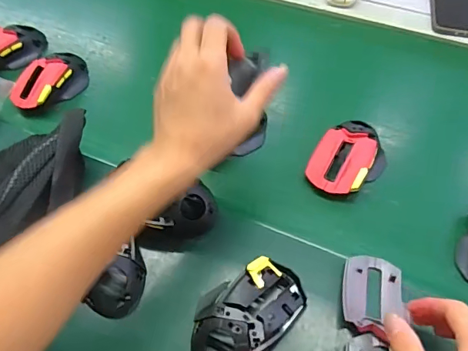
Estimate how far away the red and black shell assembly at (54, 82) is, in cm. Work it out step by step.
Edges: (9, 96), (87, 66)
True span ≈ 11.5 cm
Apparent span = √((87 - 9)² + (96 - 66)²) = 84 px
Focal length ≈ 440 px
Depth = focal length × true span / apparent span = 440 × 11.5 / 84 = 60.2 cm
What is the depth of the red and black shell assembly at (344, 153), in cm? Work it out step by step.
Edges: (307, 162), (386, 161)
True span ≈ 9.1 cm
Apparent span = √((386 - 307)² + (162 - 161)²) = 79 px
Depth = focal length × true span / apparent span = 440 × 9.1 / 79 = 50.7 cm
